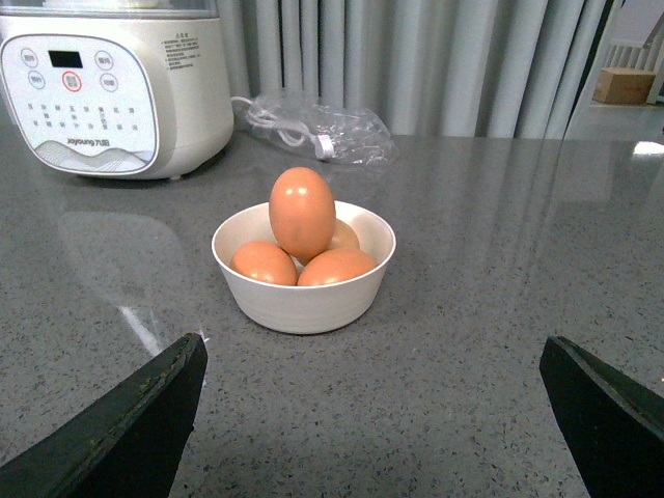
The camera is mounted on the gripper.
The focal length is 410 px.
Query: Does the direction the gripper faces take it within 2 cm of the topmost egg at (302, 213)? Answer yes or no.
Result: no
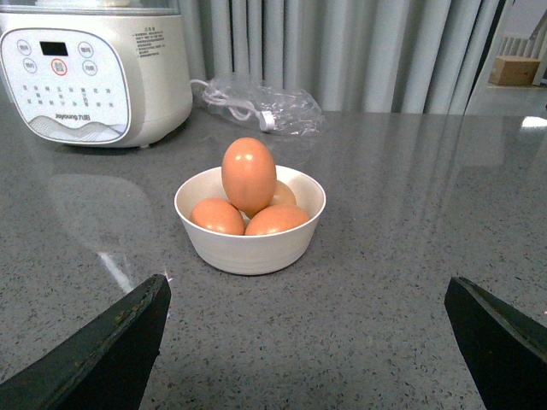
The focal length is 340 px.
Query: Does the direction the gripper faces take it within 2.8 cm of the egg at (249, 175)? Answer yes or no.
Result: no
